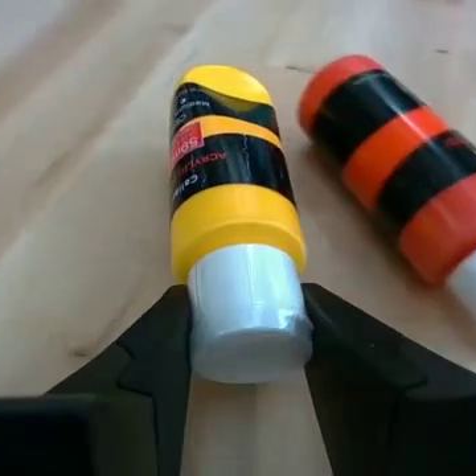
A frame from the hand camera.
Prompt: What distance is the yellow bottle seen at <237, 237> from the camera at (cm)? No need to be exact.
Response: 10 centimeters

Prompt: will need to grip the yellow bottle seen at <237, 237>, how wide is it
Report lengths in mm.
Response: 32 millimeters

